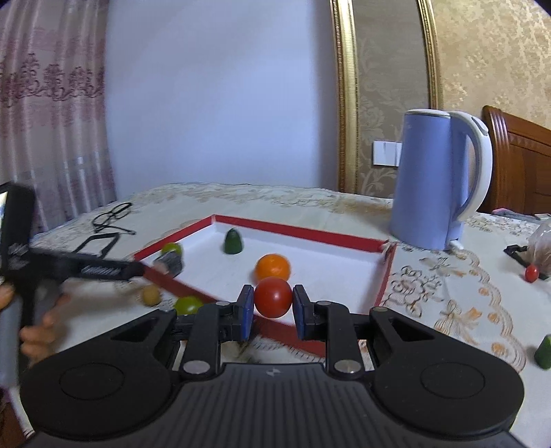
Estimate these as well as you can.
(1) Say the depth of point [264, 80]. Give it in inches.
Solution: 37.0
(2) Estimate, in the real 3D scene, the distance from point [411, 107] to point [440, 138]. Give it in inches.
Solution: 23.7
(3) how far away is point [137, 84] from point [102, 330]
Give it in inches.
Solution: 50.8
